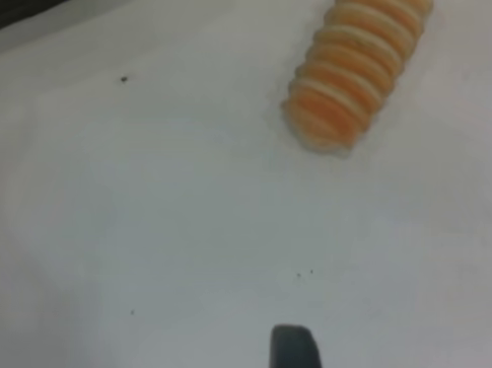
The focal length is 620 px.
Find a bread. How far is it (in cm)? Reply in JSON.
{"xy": [366, 43], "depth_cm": 40.4}
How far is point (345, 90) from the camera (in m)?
0.397
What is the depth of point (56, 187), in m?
0.438
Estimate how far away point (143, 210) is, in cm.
42.7
